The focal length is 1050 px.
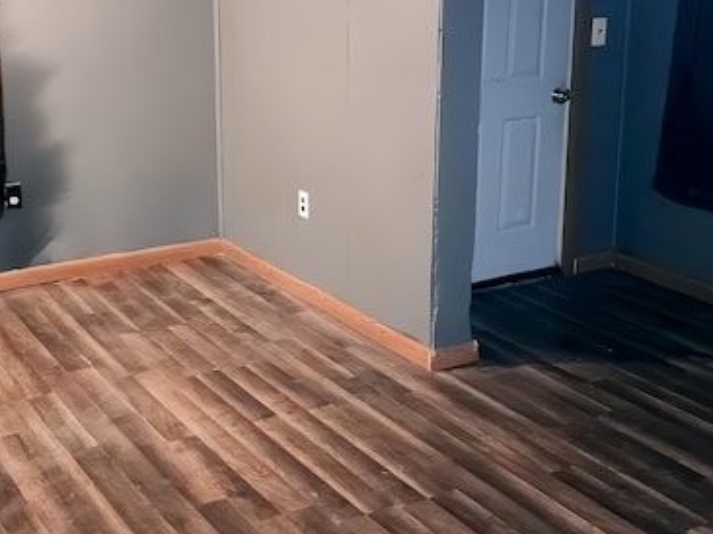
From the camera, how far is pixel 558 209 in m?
5.04

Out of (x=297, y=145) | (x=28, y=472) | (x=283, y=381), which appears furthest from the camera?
(x=297, y=145)

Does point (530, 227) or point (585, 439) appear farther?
point (530, 227)

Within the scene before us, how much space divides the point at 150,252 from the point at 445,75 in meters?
2.07

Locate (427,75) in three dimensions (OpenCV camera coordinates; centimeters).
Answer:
(26, -70, 381)

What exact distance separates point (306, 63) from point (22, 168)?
4.65 ft

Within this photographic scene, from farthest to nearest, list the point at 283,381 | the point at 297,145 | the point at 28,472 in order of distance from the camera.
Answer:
the point at 297,145 > the point at 283,381 > the point at 28,472

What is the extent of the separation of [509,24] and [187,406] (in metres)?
2.19

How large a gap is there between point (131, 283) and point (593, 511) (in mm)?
2622

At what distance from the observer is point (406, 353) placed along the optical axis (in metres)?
4.18

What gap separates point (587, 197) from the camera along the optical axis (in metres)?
5.12

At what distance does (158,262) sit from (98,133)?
726 mm

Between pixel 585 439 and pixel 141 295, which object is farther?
pixel 141 295

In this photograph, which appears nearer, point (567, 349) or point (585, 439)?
point (585, 439)

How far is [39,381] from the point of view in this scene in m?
3.92

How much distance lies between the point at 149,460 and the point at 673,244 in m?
2.81

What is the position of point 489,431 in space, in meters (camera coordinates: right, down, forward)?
(0.45, 0.55, 3.61)

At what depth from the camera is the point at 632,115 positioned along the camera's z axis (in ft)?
16.6

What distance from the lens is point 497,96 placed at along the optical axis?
4.68 metres

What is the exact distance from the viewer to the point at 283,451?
3457 millimetres

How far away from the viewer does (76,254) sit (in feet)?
16.5

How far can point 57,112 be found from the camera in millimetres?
4795

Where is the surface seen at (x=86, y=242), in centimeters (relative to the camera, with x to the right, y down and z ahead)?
(-130, -12, 504)
